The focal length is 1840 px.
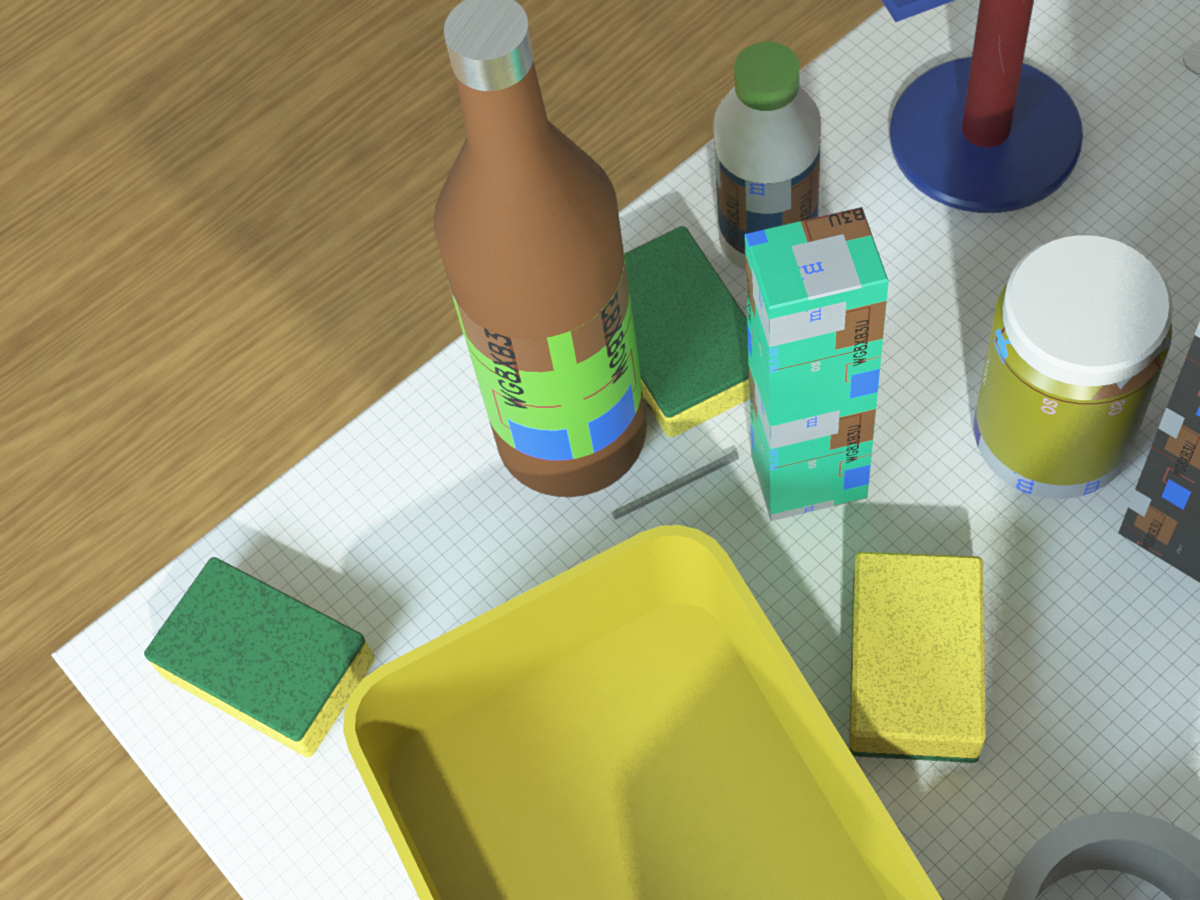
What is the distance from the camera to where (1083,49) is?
39.25 inches

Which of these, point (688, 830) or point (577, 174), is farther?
point (688, 830)

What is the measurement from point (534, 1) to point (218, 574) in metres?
1.277

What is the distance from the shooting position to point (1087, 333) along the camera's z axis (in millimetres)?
776

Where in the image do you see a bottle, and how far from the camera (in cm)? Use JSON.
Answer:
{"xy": [537, 270], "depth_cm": 72.7}

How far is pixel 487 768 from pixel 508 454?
151mm

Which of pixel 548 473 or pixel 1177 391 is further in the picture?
pixel 548 473

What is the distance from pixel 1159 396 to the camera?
2.939ft

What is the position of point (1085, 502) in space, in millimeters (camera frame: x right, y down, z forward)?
(231, 25, 873)

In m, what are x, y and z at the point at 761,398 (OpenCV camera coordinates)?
(0.071, -0.023, 0.803)

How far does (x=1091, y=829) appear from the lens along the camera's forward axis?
0.753m

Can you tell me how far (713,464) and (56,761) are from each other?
38.04 inches

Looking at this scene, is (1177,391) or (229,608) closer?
(1177,391)

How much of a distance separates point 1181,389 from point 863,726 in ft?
0.647

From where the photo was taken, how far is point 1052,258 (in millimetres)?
795

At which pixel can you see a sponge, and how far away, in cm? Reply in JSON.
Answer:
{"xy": [917, 657], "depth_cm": 81.2}

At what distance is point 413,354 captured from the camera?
1813 millimetres

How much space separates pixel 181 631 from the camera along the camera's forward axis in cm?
85.0

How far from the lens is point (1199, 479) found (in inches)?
30.74
